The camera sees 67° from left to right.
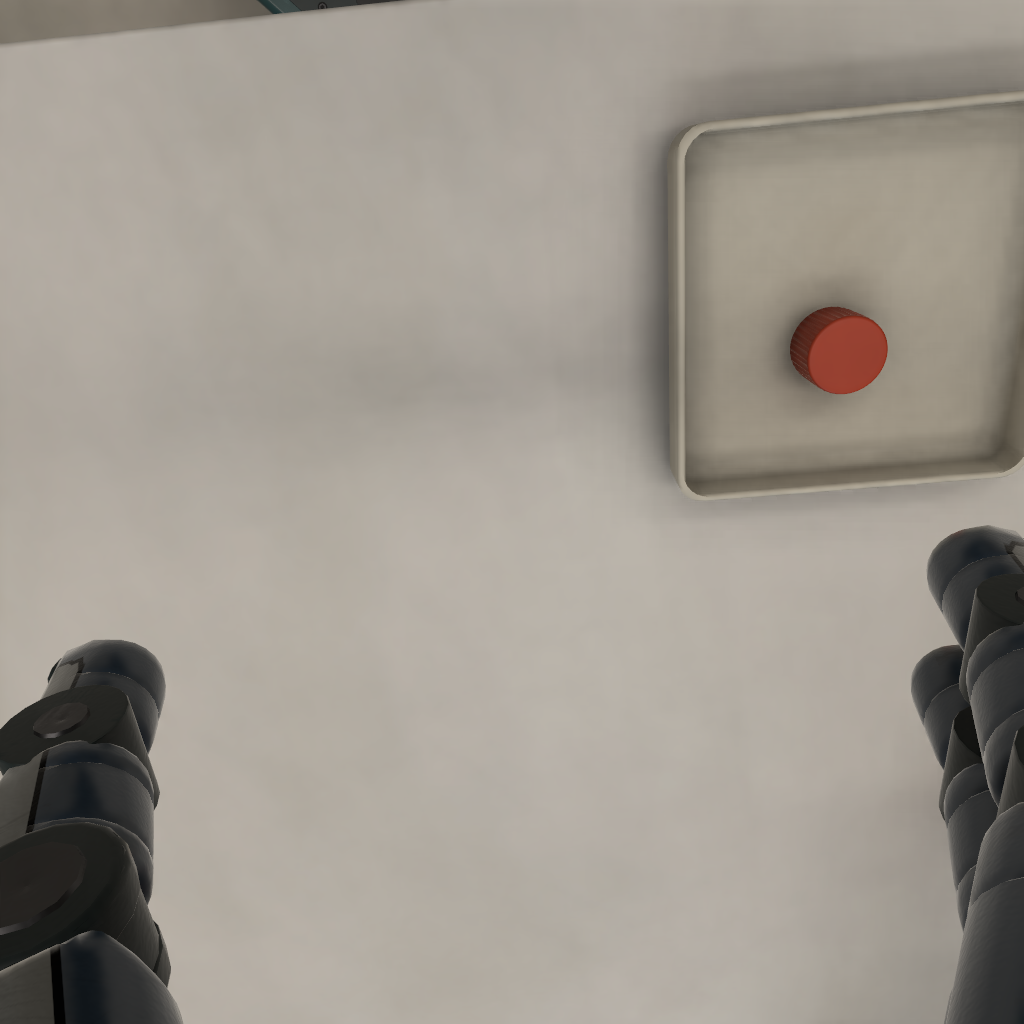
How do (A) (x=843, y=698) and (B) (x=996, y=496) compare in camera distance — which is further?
(A) (x=843, y=698)

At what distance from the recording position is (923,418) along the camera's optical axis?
11.80 inches

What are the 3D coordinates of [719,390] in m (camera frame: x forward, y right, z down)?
(0.296, 0.079, -0.046)

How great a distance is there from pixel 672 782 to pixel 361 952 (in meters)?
0.20

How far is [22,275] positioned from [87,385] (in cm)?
4.4

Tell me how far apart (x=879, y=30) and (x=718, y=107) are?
0.06 meters

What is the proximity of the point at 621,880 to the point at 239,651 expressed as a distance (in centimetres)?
23.0

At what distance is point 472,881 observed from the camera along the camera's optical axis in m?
0.41

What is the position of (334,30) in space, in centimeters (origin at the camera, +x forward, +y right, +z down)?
(25.4, -5.8, -15.8)

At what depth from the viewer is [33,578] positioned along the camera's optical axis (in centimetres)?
33.7

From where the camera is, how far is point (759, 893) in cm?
41.1

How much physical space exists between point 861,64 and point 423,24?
14.5cm

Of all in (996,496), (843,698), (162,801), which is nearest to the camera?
(996,496)

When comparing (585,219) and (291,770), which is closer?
(585,219)

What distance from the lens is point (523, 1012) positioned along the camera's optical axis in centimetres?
45.1

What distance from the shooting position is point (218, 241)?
281 millimetres

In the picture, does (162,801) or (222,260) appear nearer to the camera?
(222,260)

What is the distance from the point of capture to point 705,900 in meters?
0.41

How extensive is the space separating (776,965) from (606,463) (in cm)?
31.8

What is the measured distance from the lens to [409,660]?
35.3 cm

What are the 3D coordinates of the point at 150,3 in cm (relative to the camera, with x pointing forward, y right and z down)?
(88.9, -41.4, -58.3)

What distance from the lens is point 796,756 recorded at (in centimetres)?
37.4

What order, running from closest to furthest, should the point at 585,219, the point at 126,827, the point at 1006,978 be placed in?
the point at 1006,978 → the point at 126,827 → the point at 585,219
